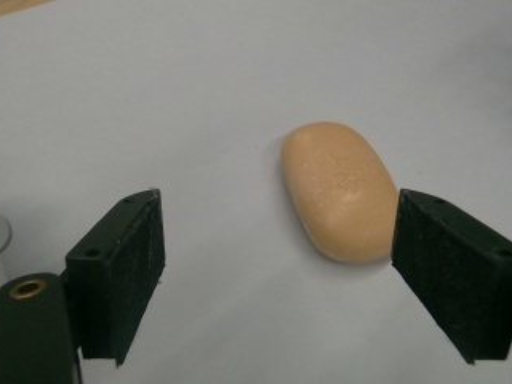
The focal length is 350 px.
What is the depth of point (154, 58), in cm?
27.9
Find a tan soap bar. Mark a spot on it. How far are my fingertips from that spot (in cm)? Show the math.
Where the fingertips would meet: pixel (271, 215), depth ~ 11.4 cm
Tan soap bar: pixel (336, 176), depth ~ 18.5 cm
Ahead = object depth - fingertip depth = 18.5 - 11.4 = 7.1 cm
Right of the fingertips ~ 4.1 cm
Down from the fingertips ~ -1.6 cm
Straight-line distance = sqrt(ahead**2 + right**2 + down**2) = sqrt(7.1**2 + 4.1**2 + (-1.6)**2) = 8.4 cm
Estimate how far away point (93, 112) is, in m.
0.24
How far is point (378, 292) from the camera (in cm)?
17.7
